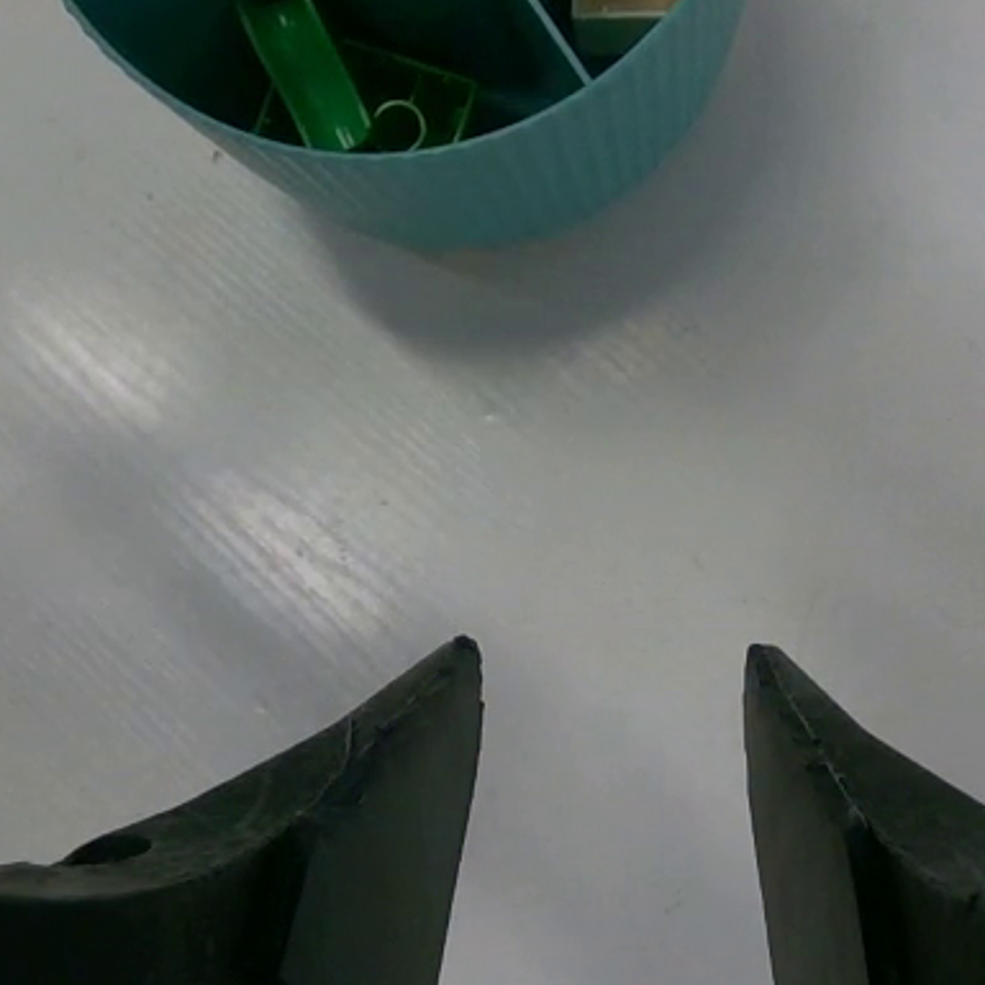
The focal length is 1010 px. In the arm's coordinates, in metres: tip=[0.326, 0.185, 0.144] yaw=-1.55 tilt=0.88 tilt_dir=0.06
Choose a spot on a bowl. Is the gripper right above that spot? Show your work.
Bowl: pixel (547, 150)
Going straight down, the gripper lands at: (654, 608)
Error right in the image ≈ -0.017 m
Error up in the image ≈ 0.096 m
Image right, in the arm's axes = (cos(yaw), sin(yaw)) = (cos(-1.55), sin(-1.55)) = (0.021, -1.000)
Image up, in the arm's axes = (-sin(yaw), cos(yaw)) = (1.000, 0.021)
Move = error right × image right + error up × image up = -0.017 × (0.021, -1.000) + 0.096 × (1.000, 0.021) = (0.096, 0.019) m
Goal = tip + move = (0.326, 0.185) + (0.096, 0.019) = (0.422, 0.204) m
Distance to move = √(0.096² + 0.019²) = 0.098 m
Lined up (within 0.02 m)? 0.098 ≥ 0.02, so no
